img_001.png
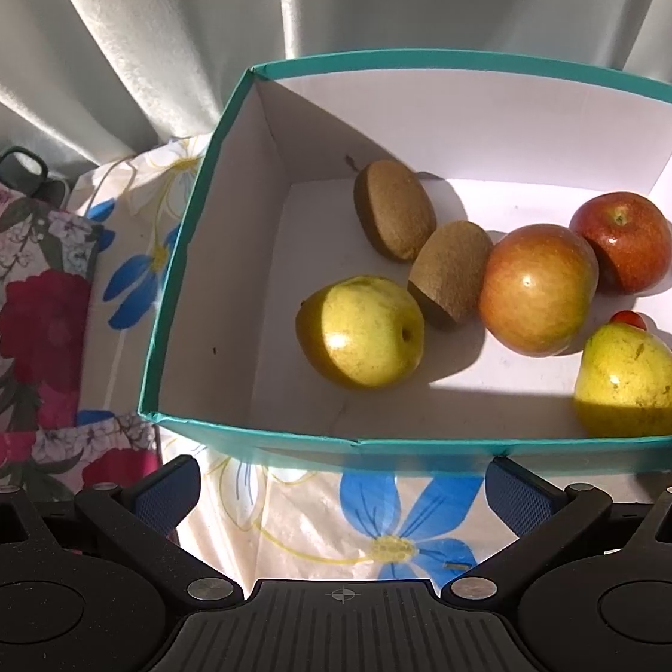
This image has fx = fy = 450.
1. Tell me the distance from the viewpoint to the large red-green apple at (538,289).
19.1cm
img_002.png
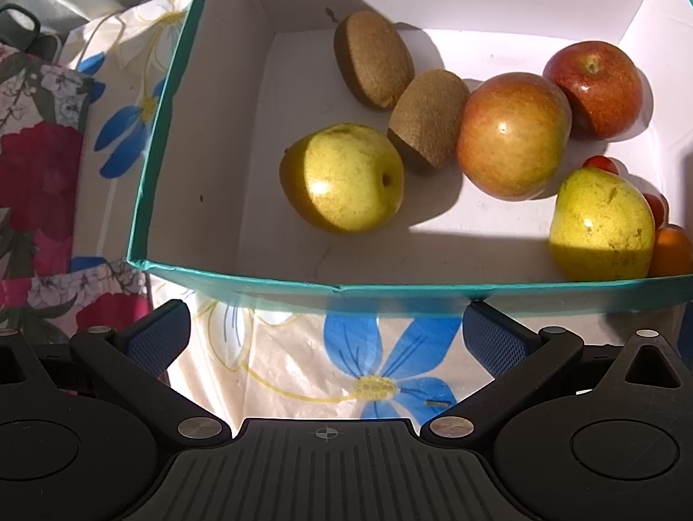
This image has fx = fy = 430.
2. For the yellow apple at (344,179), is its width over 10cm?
no
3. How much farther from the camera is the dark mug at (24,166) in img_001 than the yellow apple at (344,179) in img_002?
14.1cm
